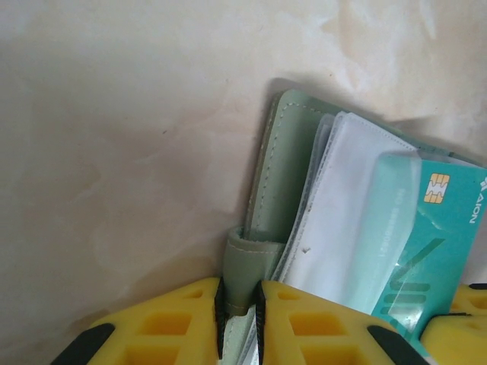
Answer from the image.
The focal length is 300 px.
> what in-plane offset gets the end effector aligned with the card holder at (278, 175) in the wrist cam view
Right by 0.4 inches and up by 1.4 inches
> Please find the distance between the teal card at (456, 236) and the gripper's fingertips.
Roughly 3.5 inches
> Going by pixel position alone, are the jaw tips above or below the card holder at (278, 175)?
Below
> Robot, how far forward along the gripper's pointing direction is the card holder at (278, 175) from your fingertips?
Roughly 0.5 inches
